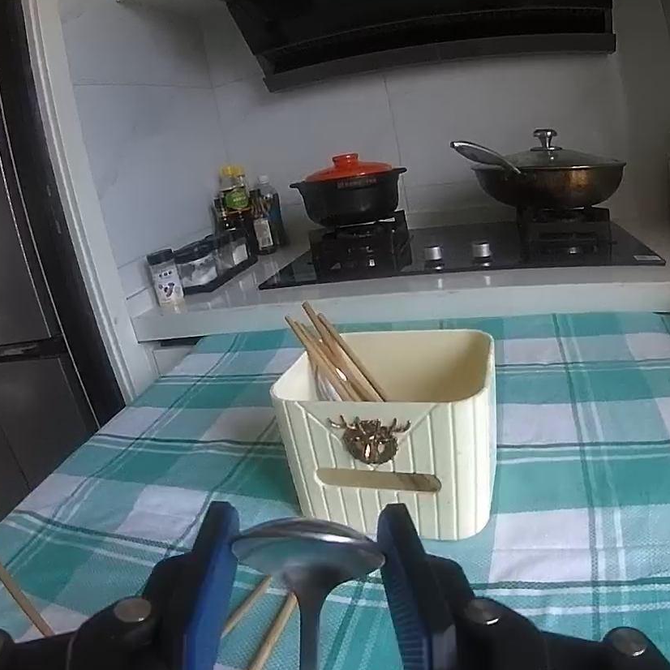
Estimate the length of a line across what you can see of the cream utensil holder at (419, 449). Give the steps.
True span ≈ 15.5 cm
Edges: (281, 434), (494, 434)
Apparent span = 494 - 281 = 213 px
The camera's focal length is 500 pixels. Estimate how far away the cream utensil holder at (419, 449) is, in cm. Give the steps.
Distance = focal length × true span / apparent span = 500 × 15.5 / 213 = 36.4 cm
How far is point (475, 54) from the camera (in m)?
0.931
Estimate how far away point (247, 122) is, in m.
1.258
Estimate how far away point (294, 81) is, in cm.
108.8
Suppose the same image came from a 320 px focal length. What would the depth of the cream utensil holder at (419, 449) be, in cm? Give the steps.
Distance = focal length × true span / apparent span = 320 × 15.5 / 213 = 23.3 cm
